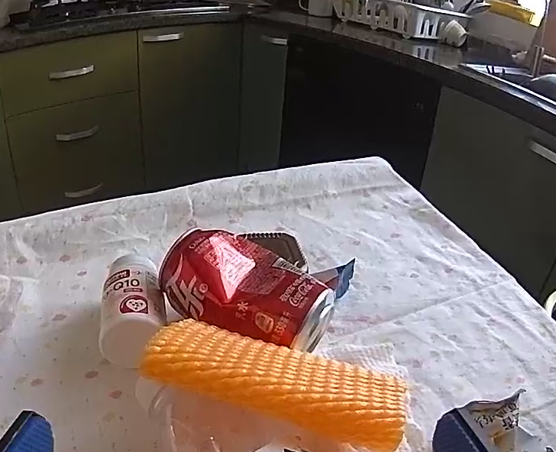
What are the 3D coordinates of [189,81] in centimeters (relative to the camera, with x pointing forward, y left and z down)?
(158.4, 30.3, -51.6)

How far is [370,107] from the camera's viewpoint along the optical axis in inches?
47.88

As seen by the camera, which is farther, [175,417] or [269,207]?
[269,207]

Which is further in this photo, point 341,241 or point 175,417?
point 341,241

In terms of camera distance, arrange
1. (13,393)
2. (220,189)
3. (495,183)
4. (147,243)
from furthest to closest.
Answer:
(495,183) → (220,189) → (147,243) → (13,393)

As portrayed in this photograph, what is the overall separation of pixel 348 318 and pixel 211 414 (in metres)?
0.171

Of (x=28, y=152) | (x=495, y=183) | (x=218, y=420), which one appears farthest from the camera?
(x=28, y=152)

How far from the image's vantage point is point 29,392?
26.8 centimetres

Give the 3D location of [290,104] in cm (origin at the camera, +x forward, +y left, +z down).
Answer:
(149.3, -4.4, -39.6)

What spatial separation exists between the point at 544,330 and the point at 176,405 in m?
0.331

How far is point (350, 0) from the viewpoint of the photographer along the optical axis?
4.794 feet

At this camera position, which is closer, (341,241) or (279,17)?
(341,241)

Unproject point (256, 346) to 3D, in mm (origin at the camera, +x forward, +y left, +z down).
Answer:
(251, 11, 65)

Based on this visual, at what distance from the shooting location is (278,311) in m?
0.278

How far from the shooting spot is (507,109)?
2.864 ft

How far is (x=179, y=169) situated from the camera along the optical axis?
1744mm

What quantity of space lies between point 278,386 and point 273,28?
143.4cm

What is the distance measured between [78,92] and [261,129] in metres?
0.654

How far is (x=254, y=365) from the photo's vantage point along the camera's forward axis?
228mm

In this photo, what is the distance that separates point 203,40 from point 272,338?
1.476m

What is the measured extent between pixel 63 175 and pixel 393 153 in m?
1.060

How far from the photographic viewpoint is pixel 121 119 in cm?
151.2

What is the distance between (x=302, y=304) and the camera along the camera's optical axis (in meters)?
0.280
